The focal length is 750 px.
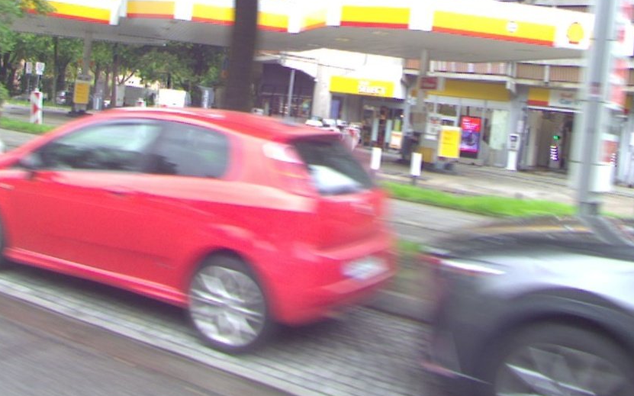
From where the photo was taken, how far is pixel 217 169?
5.06 metres

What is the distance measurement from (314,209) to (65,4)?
28.3 m

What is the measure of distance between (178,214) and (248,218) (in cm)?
54

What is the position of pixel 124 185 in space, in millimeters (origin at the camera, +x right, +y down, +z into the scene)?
(-1381, -90, 5319)

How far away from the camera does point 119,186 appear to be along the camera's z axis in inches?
209

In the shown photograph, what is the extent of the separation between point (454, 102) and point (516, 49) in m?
14.7

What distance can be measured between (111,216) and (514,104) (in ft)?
116

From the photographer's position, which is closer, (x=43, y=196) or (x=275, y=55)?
(x=43, y=196)

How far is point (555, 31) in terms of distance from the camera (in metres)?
22.5

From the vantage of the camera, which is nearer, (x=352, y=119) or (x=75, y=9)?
(x=75, y=9)

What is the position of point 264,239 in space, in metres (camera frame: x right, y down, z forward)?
(-0.34, 0.25, 4.81)

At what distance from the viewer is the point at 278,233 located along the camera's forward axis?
15.7 ft

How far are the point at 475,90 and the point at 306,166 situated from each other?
35782mm

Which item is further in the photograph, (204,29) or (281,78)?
(281,78)

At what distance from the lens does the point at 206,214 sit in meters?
4.97

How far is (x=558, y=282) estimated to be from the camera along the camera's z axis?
383 cm

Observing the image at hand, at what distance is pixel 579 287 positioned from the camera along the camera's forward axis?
3804mm

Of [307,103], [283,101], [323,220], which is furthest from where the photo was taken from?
[283,101]

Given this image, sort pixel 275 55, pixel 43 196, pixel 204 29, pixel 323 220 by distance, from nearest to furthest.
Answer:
pixel 323 220 → pixel 43 196 → pixel 204 29 → pixel 275 55

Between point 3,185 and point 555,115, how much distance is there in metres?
43.4

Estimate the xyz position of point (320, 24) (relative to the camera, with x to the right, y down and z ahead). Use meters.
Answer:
(0.12, -5.31, 23.60)

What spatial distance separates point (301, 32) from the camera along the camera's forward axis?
26265 millimetres

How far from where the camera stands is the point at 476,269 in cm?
412
